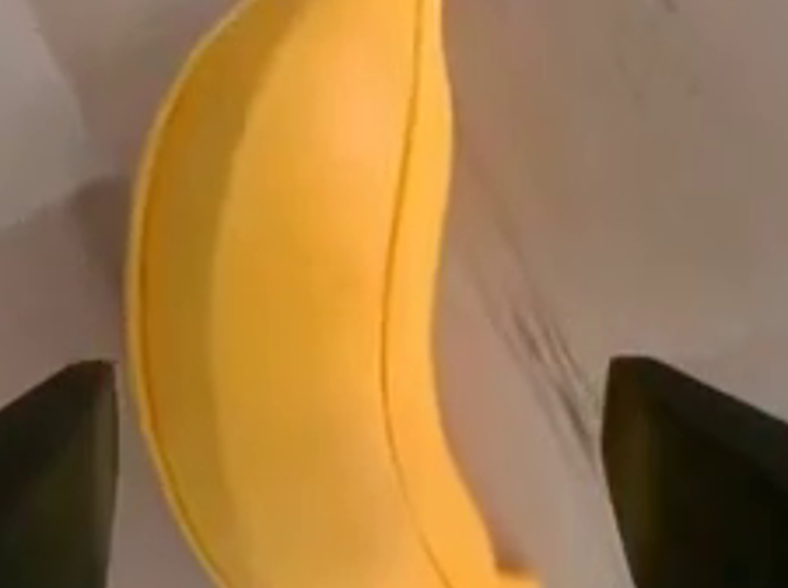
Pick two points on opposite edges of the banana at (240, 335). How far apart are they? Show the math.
Physical size ≈ 3.4 cm
Opposite edges: (130, 354), (431, 305)
Size in pixels = √((431 − 130)² + (354 − 305)²) = 305 px
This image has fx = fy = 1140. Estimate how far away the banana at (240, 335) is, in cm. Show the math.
Distance from the camera = focal length × physical size ÷ size in pixels = 1140 × 3.4 ÷ 305 = 12.7 cm
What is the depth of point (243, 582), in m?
0.130
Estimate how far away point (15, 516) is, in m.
0.075
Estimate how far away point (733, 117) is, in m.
0.139
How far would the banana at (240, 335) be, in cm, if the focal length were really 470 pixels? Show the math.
Distance from the camera = focal length × physical size ÷ size in pixels = 470 × 3.4 ÷ 305 = 5.2 cm
